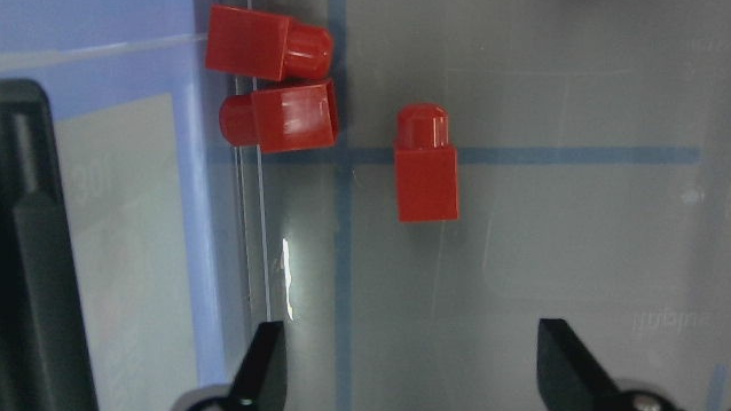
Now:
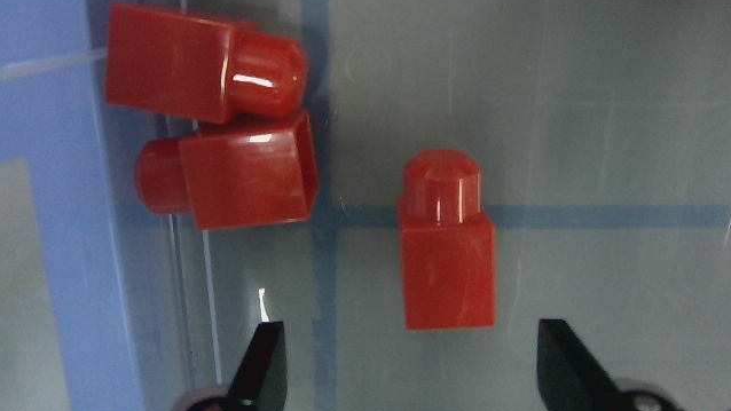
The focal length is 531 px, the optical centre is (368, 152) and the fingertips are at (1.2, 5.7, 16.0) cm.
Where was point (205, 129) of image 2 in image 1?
[266, 87]
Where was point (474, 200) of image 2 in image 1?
[444, 133]
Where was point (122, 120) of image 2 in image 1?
[211, 83]
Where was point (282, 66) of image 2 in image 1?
[317, 45]
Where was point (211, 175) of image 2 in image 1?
[271, 115]
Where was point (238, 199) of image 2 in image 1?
[289, 131]
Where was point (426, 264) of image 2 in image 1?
[412, 176]
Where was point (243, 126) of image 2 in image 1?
[292, 83]
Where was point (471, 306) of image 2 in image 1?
[441, 204]
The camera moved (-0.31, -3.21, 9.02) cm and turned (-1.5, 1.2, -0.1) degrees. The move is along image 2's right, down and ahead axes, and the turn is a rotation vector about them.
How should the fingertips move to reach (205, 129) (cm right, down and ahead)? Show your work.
In image 1: (266, 87)
Lens distortion: small
Corrected for the turn = (266, 87) rotated by (1.5, -1.2, 0.1) degrees = (254, 72)
Disparity in y = 72 - 129 = -57 px
Pixels from centre = 72 - 152 = -80 px
Depth = (focal length * move down - pixels from centre * move ahead) / disparity = (531 * (-3.21) - (-80) * 9.02) / (-57) = (-1704.51 - (-721.6)) / (-57) = -982.91 / (-57) = 17.2 cm
Right of the camera = (x - centre x) * depth / focal length = (205 - 368) * 17.2 / 531 = -5.3 cm
Down from the camera = (y - centre y) * depth / focal length = (129 - 152) * 17.2 / 531 = -0.7 cm
From the fingertips = (right, down, depth) - fingertips = (-5.3, -0.7, 17.2) - (1.2, 5.7, 16.0) = (-6.5, -6.4, 1.2) cm
Between the fingers? no
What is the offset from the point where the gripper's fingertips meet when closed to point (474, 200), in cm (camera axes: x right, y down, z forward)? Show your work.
In image 1: (444, 133)
Lens distortion: small
Corrected for the turn = (444, 133) rotated by (1.5, -1.2, 0.1) degrees = (433, 119)
Disparity in y = 119 - 200 = -81 px
Pixels from centre = 119 - 152 = -33 px
Depth = (focal length * move down - pixels from centre * move ahead) / disparity = (531 * (-3.21) - (-33) * 9.02) / (-81) = (-1704.51 - (-297.66)) / (-81) = -1406.85 / (-81) = 17.4 cm
Right of the camera = (x - centre x) * depth / focal length = (474 - 368) * 17.4 / 531 = 3.5 cm
Down from the camera = (y - centre y) * depth / focal length = (200 - 152) * 17.4 / 531 = 1.6 cm
From the fingertips = (right, down, depth) - fingertips = (3.5, 1.6, 17.4) - (1.2, 5.7, 16.0) = (2.3, -4.1, 1.4) cm
Between the fingers? no
